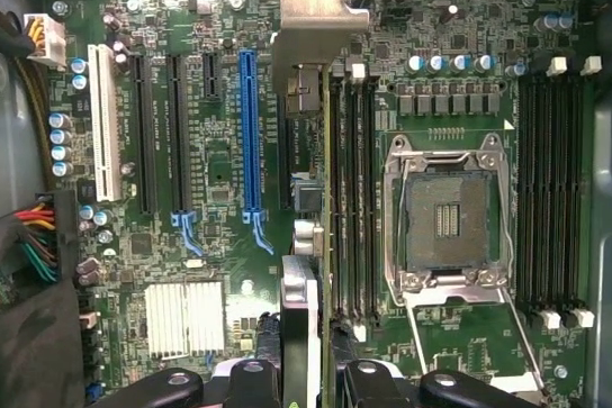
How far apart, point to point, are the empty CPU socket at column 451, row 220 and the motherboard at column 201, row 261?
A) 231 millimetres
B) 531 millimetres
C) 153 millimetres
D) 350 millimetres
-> C
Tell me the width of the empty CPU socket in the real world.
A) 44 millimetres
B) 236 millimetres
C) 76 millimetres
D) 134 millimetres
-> C
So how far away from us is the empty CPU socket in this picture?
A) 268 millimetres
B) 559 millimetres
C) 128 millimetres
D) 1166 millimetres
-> A
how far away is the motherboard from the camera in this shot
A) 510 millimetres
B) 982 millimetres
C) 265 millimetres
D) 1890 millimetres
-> C
